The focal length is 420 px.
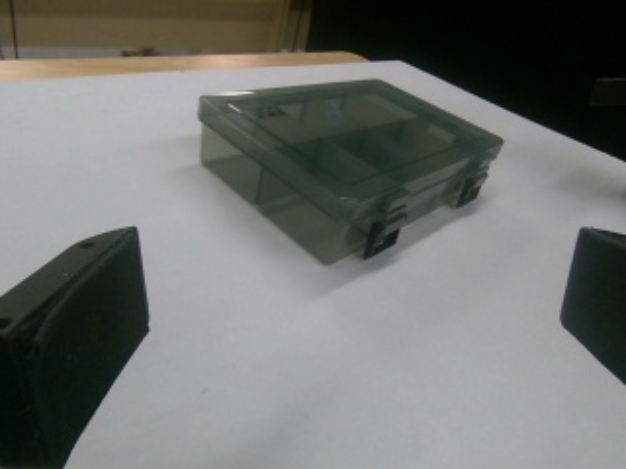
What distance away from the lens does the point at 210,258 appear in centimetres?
22.4

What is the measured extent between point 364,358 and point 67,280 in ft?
0.51

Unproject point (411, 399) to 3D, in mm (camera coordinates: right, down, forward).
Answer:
(43, 72, 185)

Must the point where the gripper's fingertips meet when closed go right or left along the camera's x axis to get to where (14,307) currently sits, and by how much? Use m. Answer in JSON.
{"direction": "left", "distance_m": 0.049}

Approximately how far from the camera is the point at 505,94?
92.8 centimetres

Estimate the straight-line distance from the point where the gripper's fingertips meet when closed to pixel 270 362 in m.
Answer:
0.09

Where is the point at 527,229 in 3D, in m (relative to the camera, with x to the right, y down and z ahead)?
(0.165, -0.004, 0.328)

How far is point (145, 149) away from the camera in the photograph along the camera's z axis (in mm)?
294

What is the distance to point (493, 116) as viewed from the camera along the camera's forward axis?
0.55 metres

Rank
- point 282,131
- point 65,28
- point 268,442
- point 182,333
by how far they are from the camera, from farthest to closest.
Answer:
point 65,28
point 282,131
point 182,333
point 268,442

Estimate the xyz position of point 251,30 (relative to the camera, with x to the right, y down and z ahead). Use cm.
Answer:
(-25.1, -83.5, 171.7)

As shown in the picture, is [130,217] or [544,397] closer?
[544,397]

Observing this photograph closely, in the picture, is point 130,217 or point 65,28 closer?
point 130,217

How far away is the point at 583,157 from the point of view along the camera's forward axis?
49.6cm

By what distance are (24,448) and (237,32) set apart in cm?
185.1

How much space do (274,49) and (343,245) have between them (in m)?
1.81

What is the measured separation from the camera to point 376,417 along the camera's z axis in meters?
0.17

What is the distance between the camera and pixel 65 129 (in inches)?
11.42

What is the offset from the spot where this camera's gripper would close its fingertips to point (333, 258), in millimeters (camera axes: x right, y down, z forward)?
(2, 7, 126)

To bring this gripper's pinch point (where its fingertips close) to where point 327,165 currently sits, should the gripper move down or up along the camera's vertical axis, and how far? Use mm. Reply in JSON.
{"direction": "up", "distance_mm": 46}

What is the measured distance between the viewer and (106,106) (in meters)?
0.33

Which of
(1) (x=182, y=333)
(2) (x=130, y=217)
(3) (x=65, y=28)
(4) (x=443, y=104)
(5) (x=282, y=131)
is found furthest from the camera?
(3) (x=65, y=28)

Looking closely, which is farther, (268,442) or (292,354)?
(292,354)

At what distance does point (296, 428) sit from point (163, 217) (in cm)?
14.0

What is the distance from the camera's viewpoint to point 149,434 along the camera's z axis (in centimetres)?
14.8

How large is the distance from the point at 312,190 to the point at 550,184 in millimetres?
295

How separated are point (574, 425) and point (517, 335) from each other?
0.05 metres
